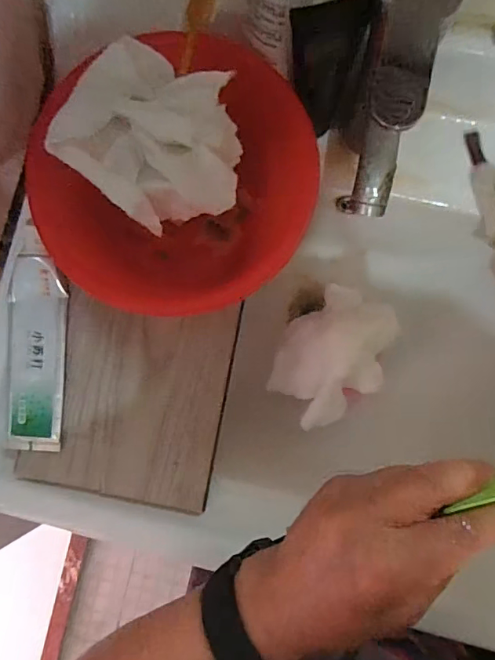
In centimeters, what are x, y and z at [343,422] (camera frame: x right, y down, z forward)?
(10.3, 9.8, 49.8)

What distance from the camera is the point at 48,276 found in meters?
0.404

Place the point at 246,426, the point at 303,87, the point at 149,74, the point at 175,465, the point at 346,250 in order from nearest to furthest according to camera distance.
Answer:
the point at 149,74 → the point at 303,87 → the point at 175,465 → the point at 246,426 → the point at 346,250

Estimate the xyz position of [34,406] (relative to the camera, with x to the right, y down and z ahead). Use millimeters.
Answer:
(-185, 67, 407)

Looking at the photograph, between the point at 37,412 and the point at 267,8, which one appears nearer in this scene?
the point at 267,8

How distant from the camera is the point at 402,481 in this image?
0.701ft

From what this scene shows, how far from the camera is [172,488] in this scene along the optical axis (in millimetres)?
402

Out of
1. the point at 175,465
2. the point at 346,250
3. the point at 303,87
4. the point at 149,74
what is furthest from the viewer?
the point at 346,250

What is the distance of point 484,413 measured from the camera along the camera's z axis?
17.78 inches

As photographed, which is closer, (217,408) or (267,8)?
(267,8)

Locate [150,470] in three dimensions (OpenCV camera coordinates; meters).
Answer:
(-0.084, 0.122, 0.404)

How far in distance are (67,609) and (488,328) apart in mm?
1093

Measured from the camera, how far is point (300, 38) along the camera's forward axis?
0.338 meters

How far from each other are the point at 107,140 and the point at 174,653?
30.9cm

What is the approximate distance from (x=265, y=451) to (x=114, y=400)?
0.166 m

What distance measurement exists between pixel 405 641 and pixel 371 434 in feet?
0.595

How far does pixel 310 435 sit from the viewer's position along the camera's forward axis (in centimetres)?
49.5

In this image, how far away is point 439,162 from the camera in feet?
1.475

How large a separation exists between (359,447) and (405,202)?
10.26 inches

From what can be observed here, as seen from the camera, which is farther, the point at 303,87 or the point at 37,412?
the point at 37,412

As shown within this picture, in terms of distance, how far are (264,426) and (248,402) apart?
0.103 feet

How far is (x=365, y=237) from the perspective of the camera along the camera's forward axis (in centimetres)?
52.5

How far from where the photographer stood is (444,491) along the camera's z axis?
0.214 m
